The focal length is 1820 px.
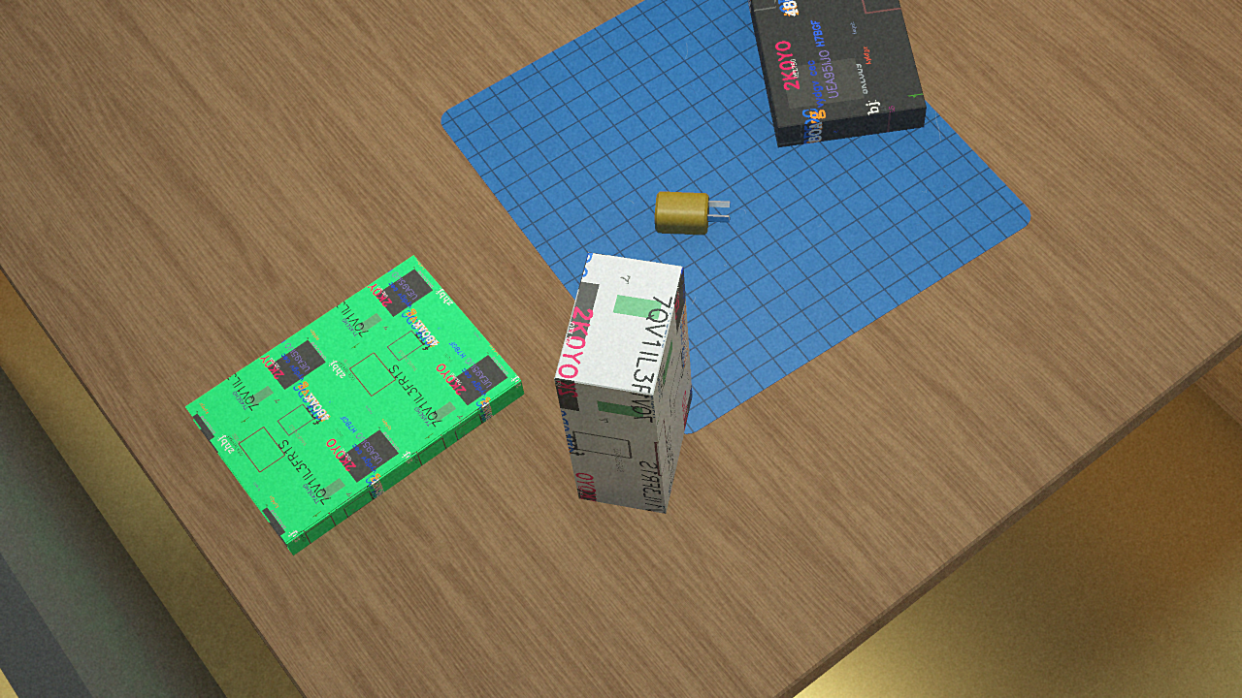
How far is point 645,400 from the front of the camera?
44.17 inches

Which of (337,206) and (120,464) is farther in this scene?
(120,464)

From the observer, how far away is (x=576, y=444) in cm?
120.0

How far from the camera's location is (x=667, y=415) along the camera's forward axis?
1.192 meters

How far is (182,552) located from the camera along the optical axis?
199.8 centimetres

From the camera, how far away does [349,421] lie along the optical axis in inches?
51.08

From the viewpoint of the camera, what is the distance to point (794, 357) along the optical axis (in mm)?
1323

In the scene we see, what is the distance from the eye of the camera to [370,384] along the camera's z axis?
1.311 meters

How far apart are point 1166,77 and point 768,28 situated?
1.031 feet

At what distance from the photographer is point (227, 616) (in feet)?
6.424

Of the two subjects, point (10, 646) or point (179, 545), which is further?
point (179, 545)

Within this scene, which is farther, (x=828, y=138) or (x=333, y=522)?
(x=828, y=138)

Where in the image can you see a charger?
[686, 212]

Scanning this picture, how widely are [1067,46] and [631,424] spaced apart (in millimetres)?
538

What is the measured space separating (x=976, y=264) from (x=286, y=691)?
0.934 m

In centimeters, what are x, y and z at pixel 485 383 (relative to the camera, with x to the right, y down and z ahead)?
(-9.7, 2.5, 130.5)

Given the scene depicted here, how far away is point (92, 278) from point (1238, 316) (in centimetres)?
85.8

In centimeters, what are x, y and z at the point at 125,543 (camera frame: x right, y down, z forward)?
(-54.7, 21.5, 200.8)
